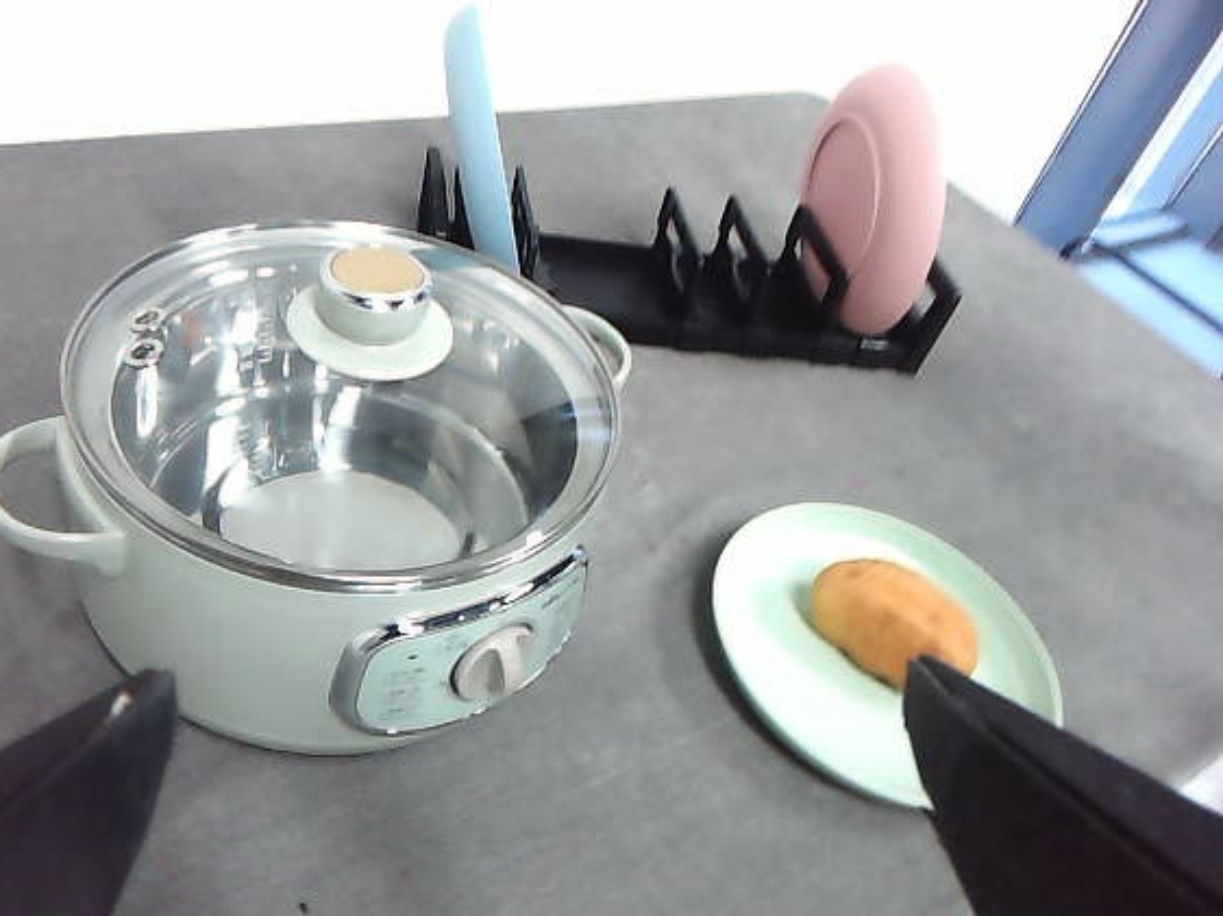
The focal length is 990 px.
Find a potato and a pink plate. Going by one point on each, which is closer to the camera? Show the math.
Potato: at (878, 610), depth ≈ 54.3 cm
Pink plate: at (871, 190), depth ≈ 70.0 cm
Comparison: 54.3 < 70.0
Closer to the camera: potato
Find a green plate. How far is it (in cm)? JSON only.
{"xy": [843, 719], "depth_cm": 54.1}
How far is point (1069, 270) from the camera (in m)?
1.020
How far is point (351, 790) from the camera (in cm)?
45.1
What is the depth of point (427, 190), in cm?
75.7
